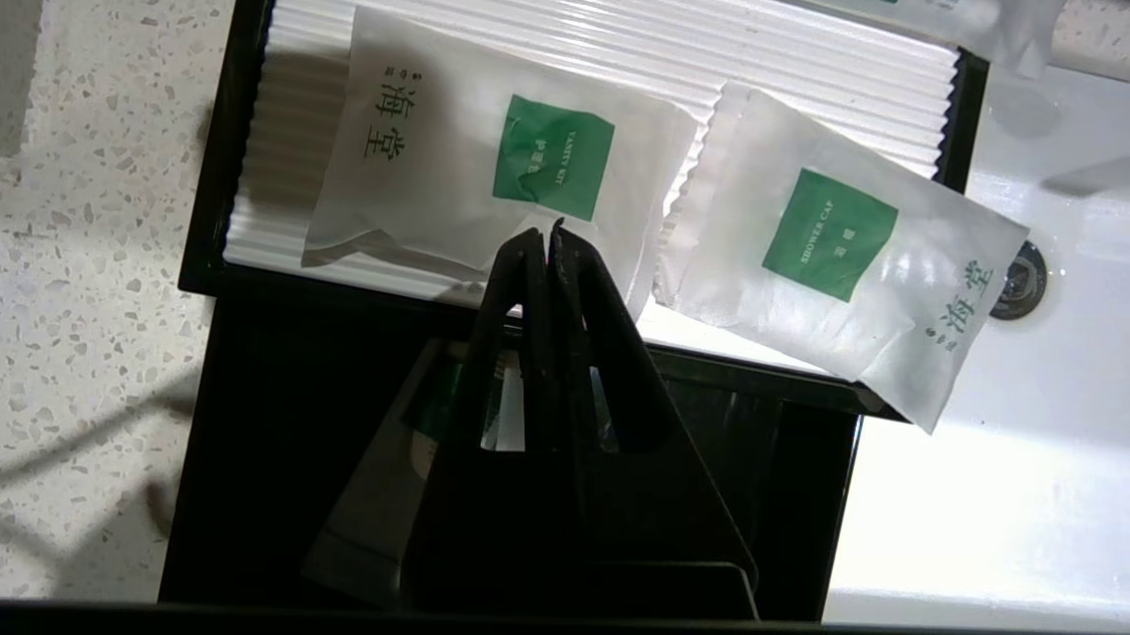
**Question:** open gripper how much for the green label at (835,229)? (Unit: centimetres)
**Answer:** I'd put it at 2.8 centimetres.

